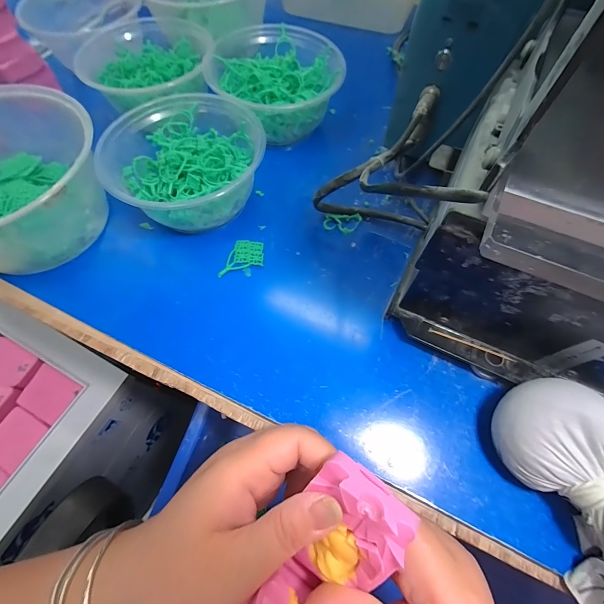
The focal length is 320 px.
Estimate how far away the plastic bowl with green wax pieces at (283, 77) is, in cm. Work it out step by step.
Opposite edges: (222, 36), (317, 125)
True size ≈ 13.6 cm
Size in pixels = √((317 − 222)² + (125 − 36)²) = 130 px
Depth = focal length × true size / size in pixels = 320 × 13.6 / 130 = 33.5 cm
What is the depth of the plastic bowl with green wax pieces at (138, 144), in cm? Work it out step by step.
Opposite edges: (93, 156), (263, 156)
True size ≈ 15.5 cm
Size in pixels = 263 − 93 = 170 px
Depth = focal length × true size / size in pixels = 320 × 15.5 / 170 = 29.2 cm
